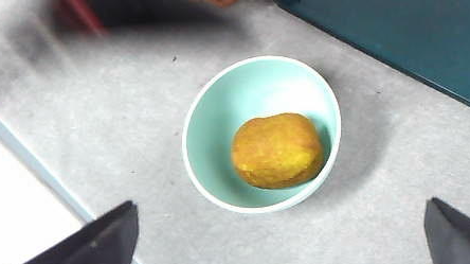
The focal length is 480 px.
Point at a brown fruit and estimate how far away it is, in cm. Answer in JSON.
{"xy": [277, 152], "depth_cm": 34.6}
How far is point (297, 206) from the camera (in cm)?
37.4
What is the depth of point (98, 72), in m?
0.478
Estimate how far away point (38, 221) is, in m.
0.428
